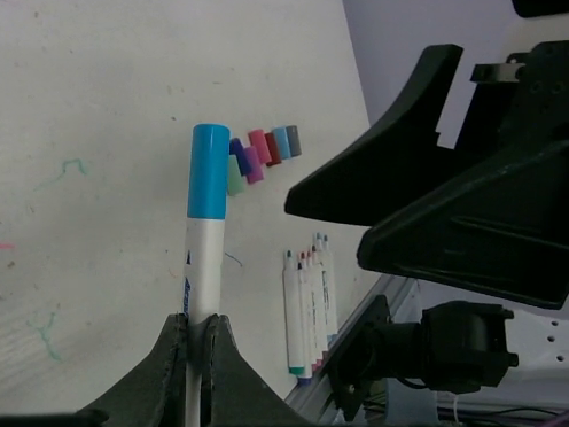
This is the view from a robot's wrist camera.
How distant is the barrel near column 202, row 258 from the blue cap near column 208, row 171? Report lengths in inches. Digits only. 1.1
I'm curious how wide the blue cap is. Report lengths in inches. Digits only. 0.5
What distance separates the blue cap from the camera? Report lengths in inches. Digits only. 5.4
What's the biggest dimension of the blue cap? Report lengths in inches. Digits only. 1.1
From where this photo was taken, how far away is the barrel? Report lengths in inches. Digits only. 5.4
